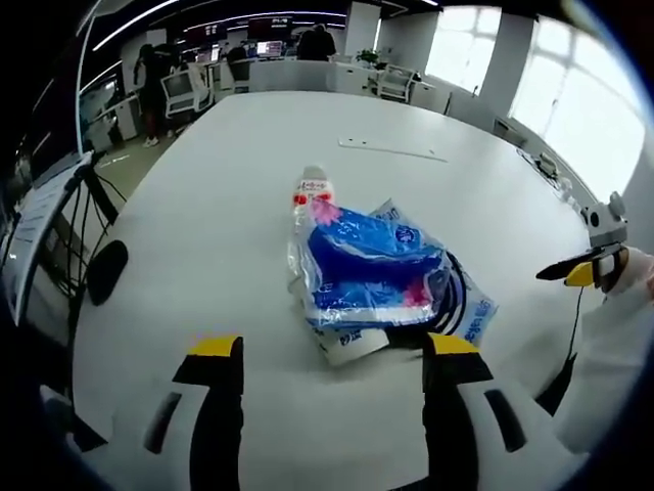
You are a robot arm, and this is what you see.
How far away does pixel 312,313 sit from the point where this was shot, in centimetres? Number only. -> 14.1
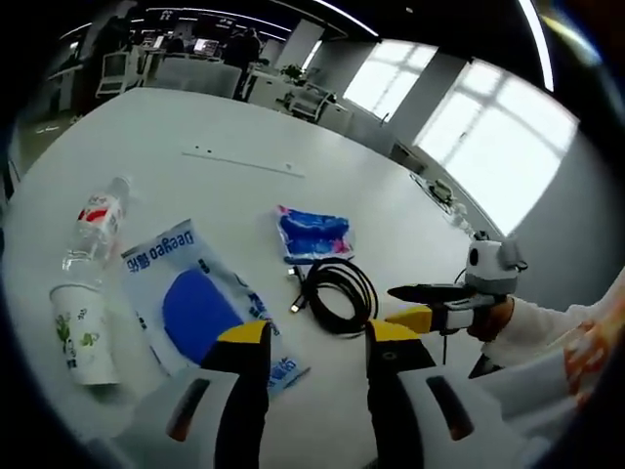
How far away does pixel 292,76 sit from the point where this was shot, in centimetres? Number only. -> 270.6
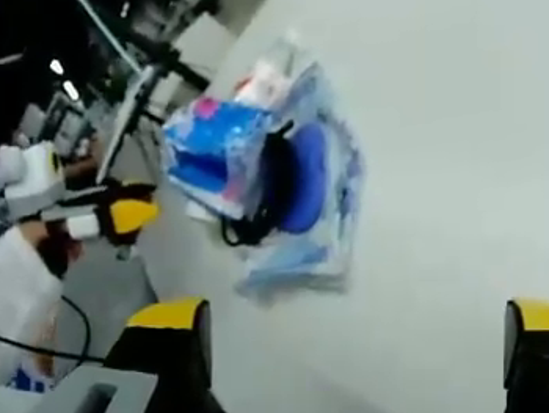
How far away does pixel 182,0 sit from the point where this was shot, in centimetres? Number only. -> 398.0
